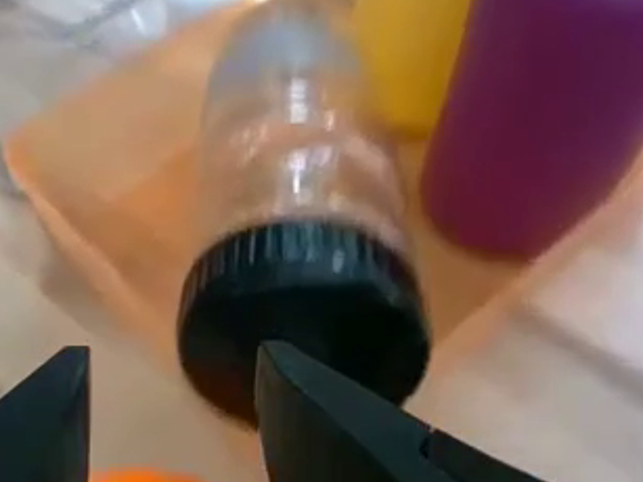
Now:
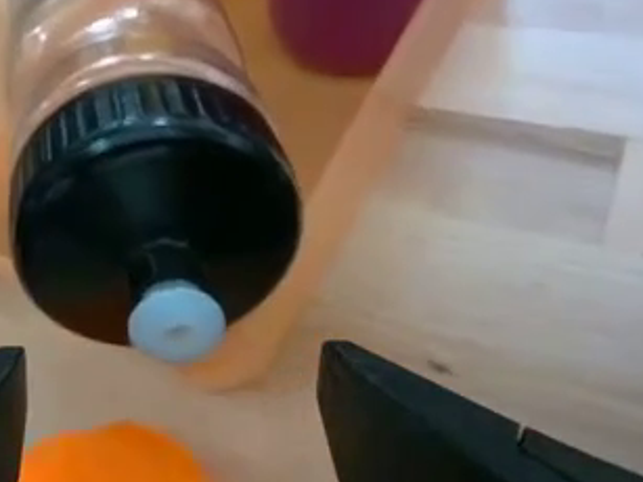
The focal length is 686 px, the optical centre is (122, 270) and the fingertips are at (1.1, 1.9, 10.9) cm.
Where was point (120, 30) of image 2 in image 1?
[316, 173]
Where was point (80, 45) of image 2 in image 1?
[281, 175]
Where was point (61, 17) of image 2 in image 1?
[269, 143]
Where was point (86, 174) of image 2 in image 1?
[266, 287]
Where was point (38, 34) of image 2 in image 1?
[247, 146]
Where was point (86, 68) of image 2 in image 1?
[283, 200]
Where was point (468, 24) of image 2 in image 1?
[593, 250]
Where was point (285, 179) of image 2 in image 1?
[423, 341]
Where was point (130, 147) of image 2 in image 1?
[308, 285]
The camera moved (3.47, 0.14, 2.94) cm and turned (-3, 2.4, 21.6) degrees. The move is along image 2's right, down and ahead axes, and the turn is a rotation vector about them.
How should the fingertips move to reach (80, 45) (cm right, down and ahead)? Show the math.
Match in image 1: (281, 175)
Lens distortion: small
Corrected for the turn = (281, 175) rotated by (3, -2.4, -21.6) degrees = (200, 93)
Shift in x = 200 − 80 = 120 px
Pixels from centre = 200 − 122 = 78 px
Depth = (focal length × move right − pixels from centre × move ahead) ÷ shift = (686 × 3.47 − 78 × 2.94) ÷ 120 = (2380.42 − 229.32) ÷ 120 = 2151.1 ÷ 120 = 17.9 cm
Right of the camera = (x − centre x) × depth ÷ focal length = (80 − 122) × 17.9 ÷ 686 = -1.1 cm
Down from the camera = (y − centre y) × depth ÷ focal length = (45 − 270) × 17.9 ÷ 686 = -5.9 cm
From the fingertips = (right, down, depth) − fingertips = (-1.1, -5.9, 17.9) − (1.1, 1.9, 10.9) = (-2.2, -7.8, 7.0) cm
If I closed now, would that point be between the fingertips? no
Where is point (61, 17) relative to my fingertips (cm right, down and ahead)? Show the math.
Match in image 1: (269, 143)
Lens distortion: small
Corrected for the turn = (269, 143) rotated by (3, -2.4, -21.6) degrees = (178, 67)
Shift in x = 178 − 61 = 117 px
Pixels from centre = 178 − 122 = 56 px
Depth = (focal length × move right − pixels from centre × move ahead) ÷ shift = (686 × 3.47 − 56 × 2.94) ÷ 117 = (2380.42 − 164.64) ÷ 117 = 2215.78 ÷ 117 = 18.9 cm
Right of the camera = (x − centre x) × depth ÷ focal length = (61 − 122) × 18.9 ÷ 686 = -1.7 cm
Down from the camera = (y − centre y) × depth ÷ focal length = (17 − 270) × 18.9 ÷ 686 = -7.0 cm
From the fingertips = (right, down, depth) − fingertips = (-1.7, -7.0, 18.9) − (1.1, 1.9, 10.9) = (-2.8, -8.9, 8.0) cm
If I closed now, would that point be between the fingertips? no
